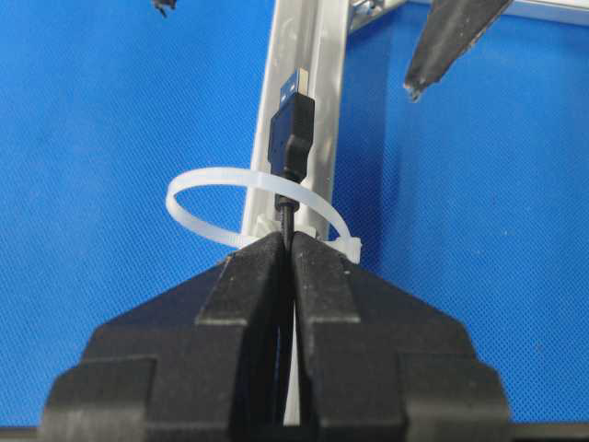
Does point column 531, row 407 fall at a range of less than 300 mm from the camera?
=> Yes.
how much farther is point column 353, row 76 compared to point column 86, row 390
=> Around 189 mm.
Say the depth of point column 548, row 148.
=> Around 250 mm.
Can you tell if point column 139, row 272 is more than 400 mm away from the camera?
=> No.
